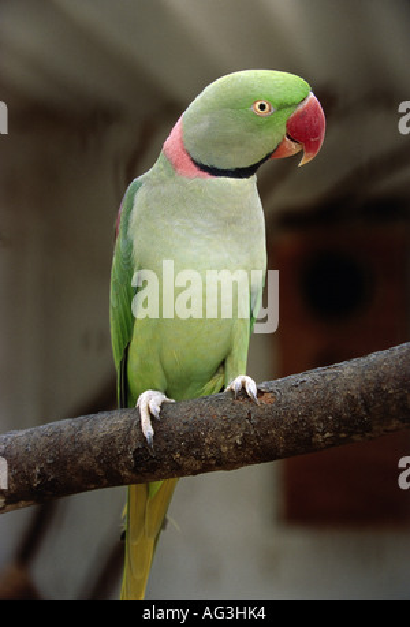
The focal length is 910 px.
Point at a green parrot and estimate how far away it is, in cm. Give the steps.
Location: (196, 250)
Opposite edges: (122, 594), (249, 70)
Apparent size = √((249 - 122)² + (594 - 70)²) = 539 px
Real size ≈ 38.0 cm
Distance from the camera = focal length × real size / apparent size = 910 × 38.0 / 539 = 64.2 cm
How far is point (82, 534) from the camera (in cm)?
78.7
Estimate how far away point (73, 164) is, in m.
0.797
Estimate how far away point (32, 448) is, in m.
0.586
